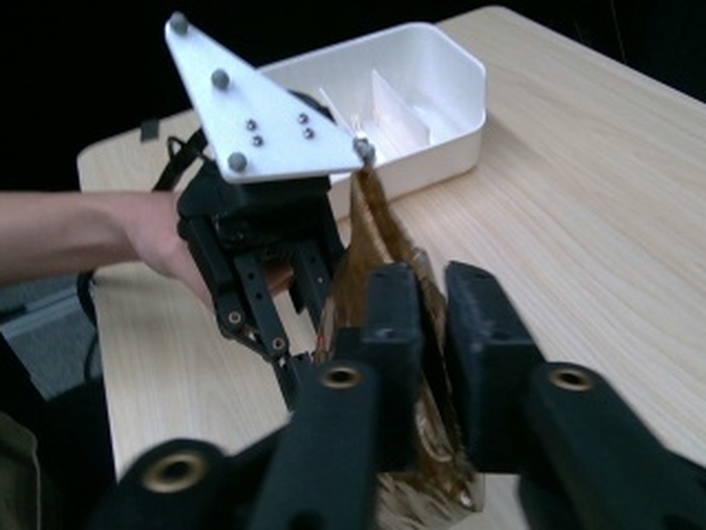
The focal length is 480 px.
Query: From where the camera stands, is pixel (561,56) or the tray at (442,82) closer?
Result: tray at (442,82)
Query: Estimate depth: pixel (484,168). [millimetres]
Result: 450
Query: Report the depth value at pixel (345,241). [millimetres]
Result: 416
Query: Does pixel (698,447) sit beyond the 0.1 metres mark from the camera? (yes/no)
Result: Yes.
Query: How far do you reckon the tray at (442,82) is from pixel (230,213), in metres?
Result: 0.33
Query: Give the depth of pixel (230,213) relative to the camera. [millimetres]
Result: 225
